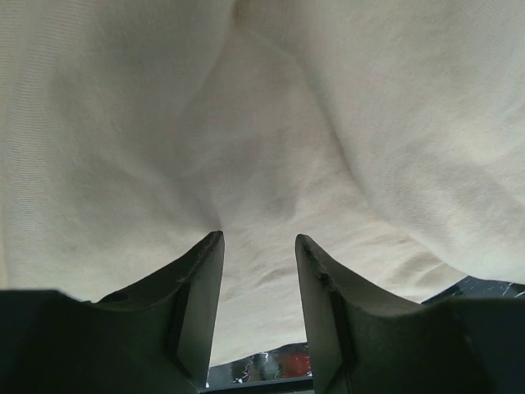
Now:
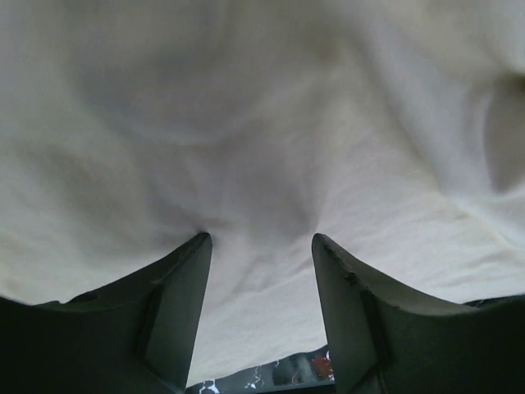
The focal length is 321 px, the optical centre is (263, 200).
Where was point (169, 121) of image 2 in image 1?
[229, 164]
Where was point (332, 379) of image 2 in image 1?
[310, 375]
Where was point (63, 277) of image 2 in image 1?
[103, 282]
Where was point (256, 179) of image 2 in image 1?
[286, 210]
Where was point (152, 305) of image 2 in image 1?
on the gripper
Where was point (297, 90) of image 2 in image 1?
[333, 148]
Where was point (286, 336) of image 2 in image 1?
[279, 338]
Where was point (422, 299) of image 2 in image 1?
on the gripper
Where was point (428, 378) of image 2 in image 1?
on the gripper
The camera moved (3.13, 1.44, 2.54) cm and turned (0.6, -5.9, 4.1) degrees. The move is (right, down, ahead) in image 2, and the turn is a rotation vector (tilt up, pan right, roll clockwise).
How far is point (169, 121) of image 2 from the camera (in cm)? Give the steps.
In image 1: (229, 164)
Lens distortion: small
Corrected for the turn = (229, 164) rotated by (-0.6, 5.9, -4.1) degrees = (260, 169)
Shift in x = 260 - 169 = 91 px
Pixels from centre = 260 - 263 = -3 px
Depth = (focal length * move right - pixels from centre * move ahead) / shift = (321 * 3.13 - (-3) * 2.54) / 91 = (1004.73 - (-7.62)) / 91 = 1012.35 / 91 = 11.1 cm
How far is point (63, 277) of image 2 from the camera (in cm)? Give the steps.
In image 1: (103, 282)
Lens distortion: small
Corrected for the turn = (103, 282) rotated by (-0.6, 5.9, -4.1) degrees = (148, 292)
Shift in x = 148 - 63 = 85 px
Pixels from centre = 148 - 263 = -115 px
Depth = (focal length * move right - pixels from centre * move ahead) / shift = (321 * 3.13 - (-115) * 2.54) / 85 = (1004.73 - (-292.1)) / 85 = 1296.83 / 85 = 15.3 cm
